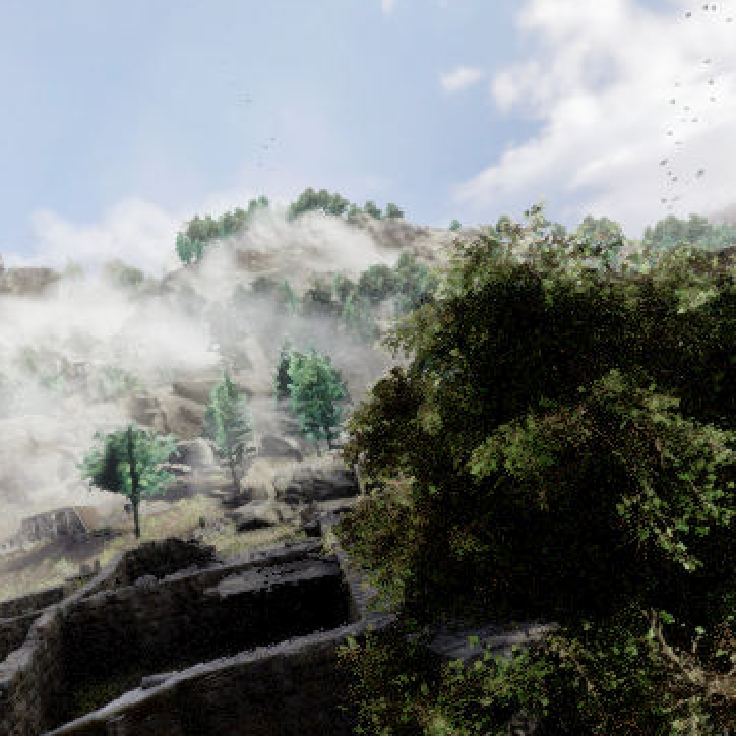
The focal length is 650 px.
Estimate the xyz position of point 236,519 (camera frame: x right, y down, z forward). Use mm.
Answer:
(-10043, 11663, 46903)

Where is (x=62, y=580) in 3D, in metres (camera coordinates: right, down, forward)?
(-20.15, 14.20, 39.47)

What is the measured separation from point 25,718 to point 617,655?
15203 mm

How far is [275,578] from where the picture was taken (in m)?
20.1

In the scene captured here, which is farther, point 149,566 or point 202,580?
point 149,566

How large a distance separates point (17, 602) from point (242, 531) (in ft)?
63.4

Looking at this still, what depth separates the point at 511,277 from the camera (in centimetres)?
798

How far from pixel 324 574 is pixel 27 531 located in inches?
1788

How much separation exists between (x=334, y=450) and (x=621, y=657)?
47743 millimetres

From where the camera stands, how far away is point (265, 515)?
45.7 meters

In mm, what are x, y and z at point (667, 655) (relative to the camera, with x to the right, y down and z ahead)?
(2700, 2717, 6286)

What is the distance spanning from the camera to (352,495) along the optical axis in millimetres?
48949

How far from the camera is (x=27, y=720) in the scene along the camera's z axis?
15.5 m

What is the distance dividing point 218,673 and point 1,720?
7056 millimetres

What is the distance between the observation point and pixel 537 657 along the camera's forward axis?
6955 millimetres

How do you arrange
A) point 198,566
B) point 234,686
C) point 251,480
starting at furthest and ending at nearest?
point 251,480 → point 198,566 → point 234,686

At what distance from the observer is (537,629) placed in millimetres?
7060

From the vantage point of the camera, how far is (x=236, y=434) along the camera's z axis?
5995cm

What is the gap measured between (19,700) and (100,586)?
28.9 ft

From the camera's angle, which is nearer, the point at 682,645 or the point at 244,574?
the point at 682,645

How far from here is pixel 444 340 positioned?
9.86 meters

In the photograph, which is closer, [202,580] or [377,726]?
[377,726]

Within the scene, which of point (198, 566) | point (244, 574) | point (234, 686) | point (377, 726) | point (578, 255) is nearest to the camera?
point (377, 726)
